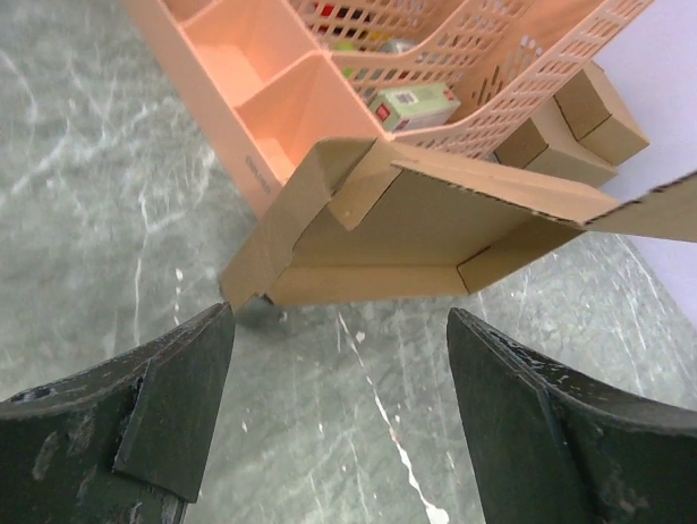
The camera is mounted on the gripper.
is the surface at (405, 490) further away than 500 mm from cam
No.
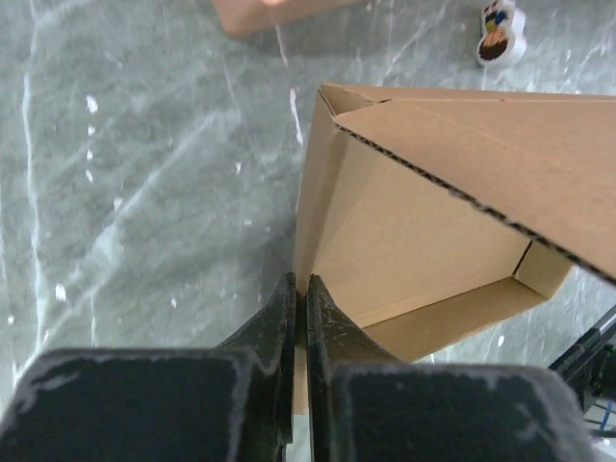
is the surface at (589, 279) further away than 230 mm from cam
Yes.
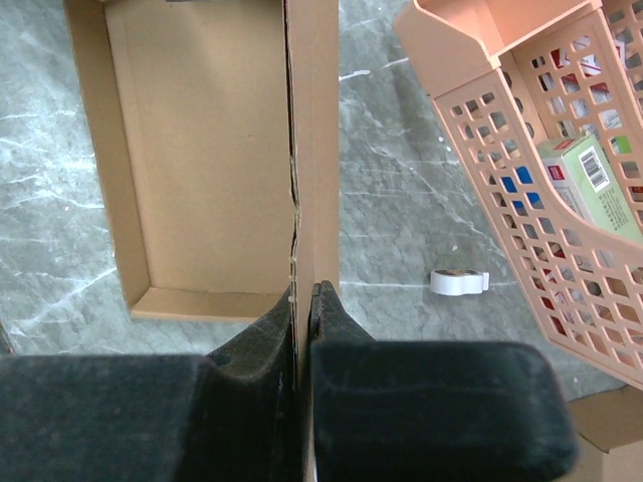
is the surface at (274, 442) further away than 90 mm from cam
No.
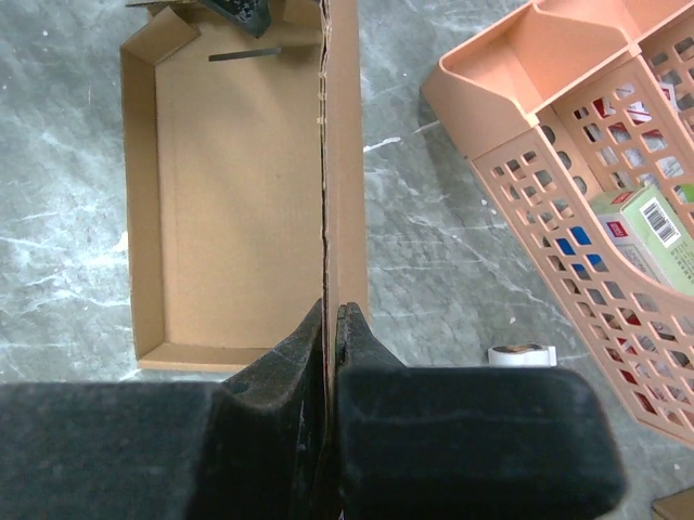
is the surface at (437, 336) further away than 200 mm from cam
Yes.
